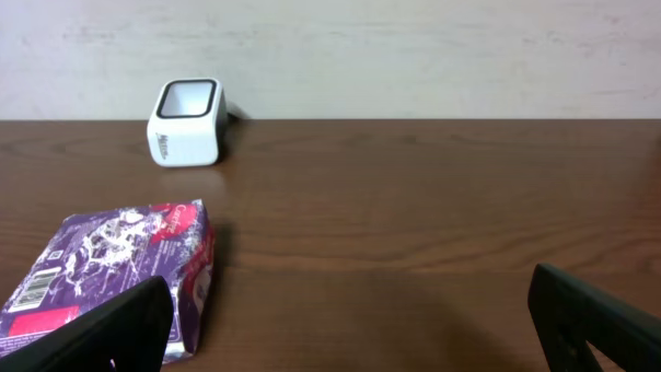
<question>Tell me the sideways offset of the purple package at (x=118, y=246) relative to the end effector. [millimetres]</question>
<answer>left by 172 mm</answer>
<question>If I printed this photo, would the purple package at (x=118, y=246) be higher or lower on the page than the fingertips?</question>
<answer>higher</answer>
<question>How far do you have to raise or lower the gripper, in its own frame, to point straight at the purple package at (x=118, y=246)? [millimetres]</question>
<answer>down by 92 mm</answer>
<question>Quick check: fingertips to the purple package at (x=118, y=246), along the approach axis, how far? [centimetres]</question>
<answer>roughly 14.9 cm</answer>
